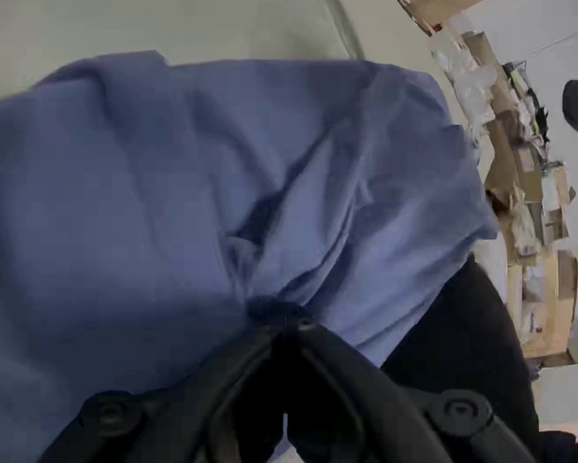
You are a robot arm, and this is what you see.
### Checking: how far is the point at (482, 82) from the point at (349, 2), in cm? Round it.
About 57 centimeters, straight-line.

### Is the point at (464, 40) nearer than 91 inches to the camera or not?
yes

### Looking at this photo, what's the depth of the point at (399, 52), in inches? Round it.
About 10 inches from the camera.

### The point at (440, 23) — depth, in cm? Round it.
That's 67 centimeters.

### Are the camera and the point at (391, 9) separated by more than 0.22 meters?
yes

